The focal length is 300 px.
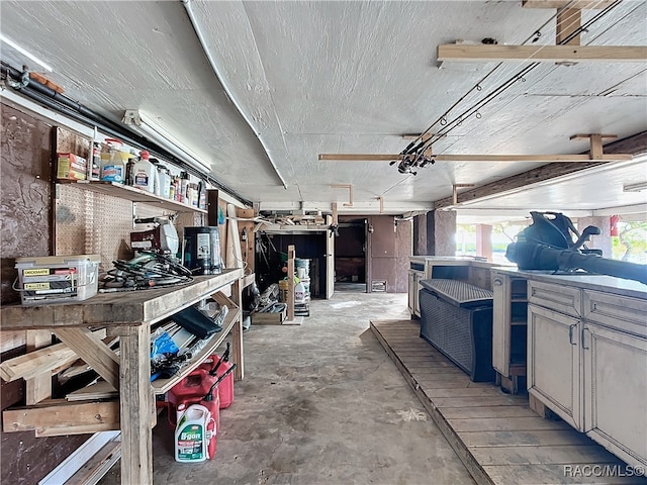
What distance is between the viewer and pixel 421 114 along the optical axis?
1999mm

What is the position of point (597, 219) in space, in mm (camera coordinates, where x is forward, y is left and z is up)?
(7301, -6669, 553)

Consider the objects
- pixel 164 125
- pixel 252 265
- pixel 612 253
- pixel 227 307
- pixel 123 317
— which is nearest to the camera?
pixel 123 317

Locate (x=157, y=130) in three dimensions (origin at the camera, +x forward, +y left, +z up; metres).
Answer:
(2.14, 1.18, 0.79)

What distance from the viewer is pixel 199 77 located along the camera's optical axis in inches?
60.6

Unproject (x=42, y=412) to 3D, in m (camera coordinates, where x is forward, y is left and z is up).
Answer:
(1.26, 1.17, -0.71)

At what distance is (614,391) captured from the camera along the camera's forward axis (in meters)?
1.50

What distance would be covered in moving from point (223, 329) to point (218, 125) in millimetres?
1451

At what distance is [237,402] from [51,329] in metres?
1.69

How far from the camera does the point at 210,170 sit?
3.36 metres

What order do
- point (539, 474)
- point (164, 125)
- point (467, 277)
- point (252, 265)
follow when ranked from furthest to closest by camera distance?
point (252, 265), point (467, 277), point (164, 125), point (539, 474)

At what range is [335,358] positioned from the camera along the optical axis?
346cm

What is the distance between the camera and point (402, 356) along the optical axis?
3207mm

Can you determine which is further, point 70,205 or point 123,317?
point 70,205

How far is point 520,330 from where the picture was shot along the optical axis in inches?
94.7

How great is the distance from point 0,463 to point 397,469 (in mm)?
1910

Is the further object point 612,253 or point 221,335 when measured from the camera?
point 612,253

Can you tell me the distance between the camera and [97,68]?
144 centimetres

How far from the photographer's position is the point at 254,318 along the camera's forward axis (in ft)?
16.2

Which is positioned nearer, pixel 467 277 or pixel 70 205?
pixel 70 205

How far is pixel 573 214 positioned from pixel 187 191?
8737 millimetres

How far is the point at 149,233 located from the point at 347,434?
1.94 meters

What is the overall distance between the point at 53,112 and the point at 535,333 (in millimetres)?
3188
